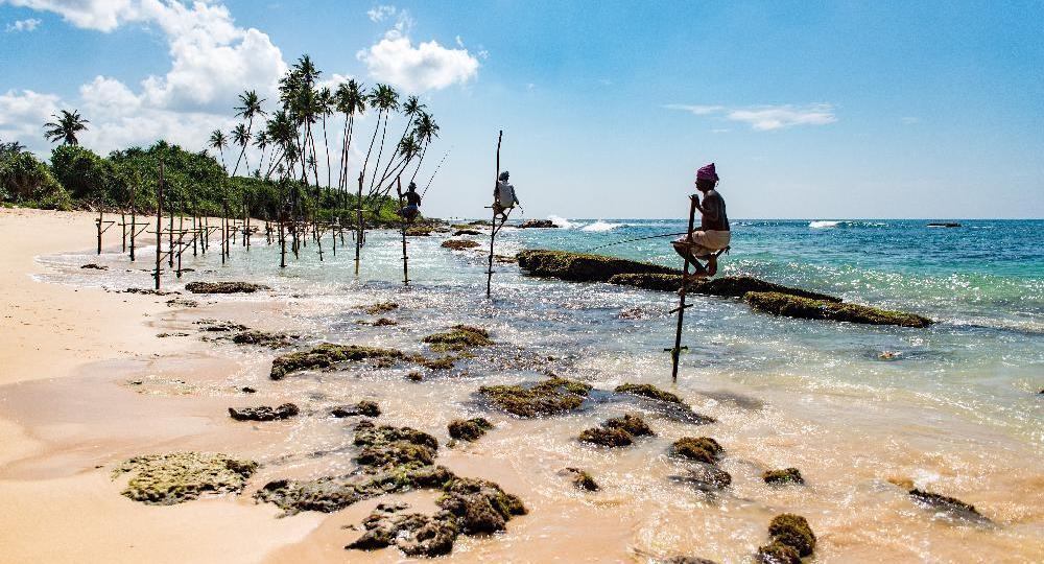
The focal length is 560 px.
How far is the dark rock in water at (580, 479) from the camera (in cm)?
564.1
